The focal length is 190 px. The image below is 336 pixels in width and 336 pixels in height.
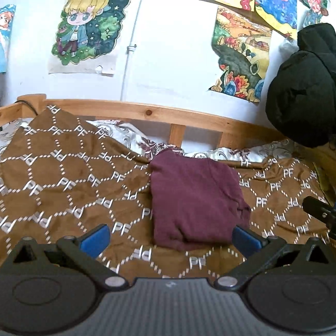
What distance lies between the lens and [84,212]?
334 mm

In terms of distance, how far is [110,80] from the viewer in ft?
1.982

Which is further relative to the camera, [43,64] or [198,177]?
[43,64]

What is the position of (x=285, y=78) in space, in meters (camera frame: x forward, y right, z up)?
(0.425, 0.329, 0.259)

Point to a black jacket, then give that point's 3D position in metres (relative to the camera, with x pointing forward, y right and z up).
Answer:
[319,85], at (0.359, 0.403, 0.230)

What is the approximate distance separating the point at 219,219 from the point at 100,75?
593 millimetres

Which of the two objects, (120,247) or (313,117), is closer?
(120,247)

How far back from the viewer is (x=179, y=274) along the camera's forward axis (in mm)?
286

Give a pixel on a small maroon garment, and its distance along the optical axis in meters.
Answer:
(195, 199), 0.350 meters

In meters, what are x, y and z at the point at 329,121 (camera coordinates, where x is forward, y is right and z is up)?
(0.381, 0.448, 0.139)

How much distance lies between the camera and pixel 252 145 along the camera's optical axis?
0.709m

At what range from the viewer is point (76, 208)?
1.084 ft

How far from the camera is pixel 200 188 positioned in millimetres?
405

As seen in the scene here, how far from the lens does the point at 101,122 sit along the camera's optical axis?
0.580 meters

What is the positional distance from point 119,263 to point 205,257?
15.7 cm

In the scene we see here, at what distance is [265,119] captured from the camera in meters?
0.740

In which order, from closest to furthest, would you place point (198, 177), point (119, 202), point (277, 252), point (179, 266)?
point (277, 252) → point (179, 266) → point (119, 202) → point (198, 177)

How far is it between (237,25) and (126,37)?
1.380 feet

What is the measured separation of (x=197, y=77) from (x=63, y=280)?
2.343 ft

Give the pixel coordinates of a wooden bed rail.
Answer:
[159, 114]

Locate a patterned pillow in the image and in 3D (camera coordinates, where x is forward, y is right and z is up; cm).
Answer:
[128,134], at (59.1, -12.4, 10.5)
